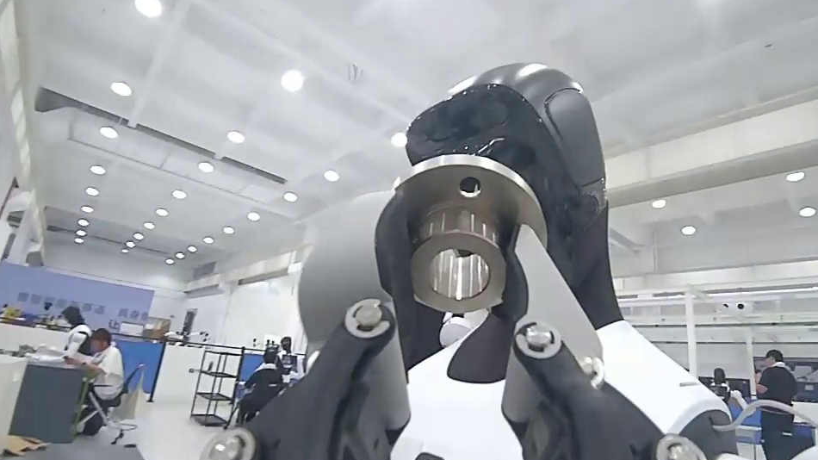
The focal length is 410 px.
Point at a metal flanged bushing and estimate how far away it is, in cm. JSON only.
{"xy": [464, 204], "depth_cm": 12.7}
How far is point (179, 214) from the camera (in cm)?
641.0
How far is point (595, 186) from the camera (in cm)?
36.1
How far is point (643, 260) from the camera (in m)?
6.423
